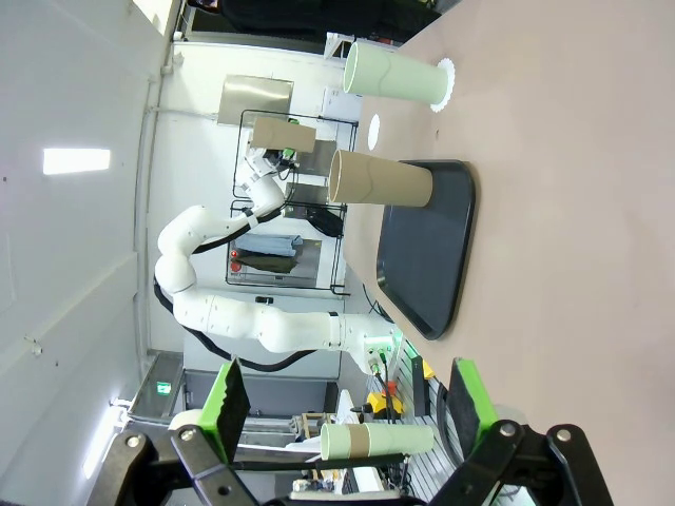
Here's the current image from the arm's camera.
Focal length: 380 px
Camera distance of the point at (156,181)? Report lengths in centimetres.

393.5 cm

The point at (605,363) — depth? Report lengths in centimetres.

25.0 cm

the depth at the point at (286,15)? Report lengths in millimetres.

2003 mm

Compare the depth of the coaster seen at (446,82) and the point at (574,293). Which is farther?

the coaster seen at (446,82)

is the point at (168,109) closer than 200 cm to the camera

no

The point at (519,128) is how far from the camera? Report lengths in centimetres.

38.2 cm

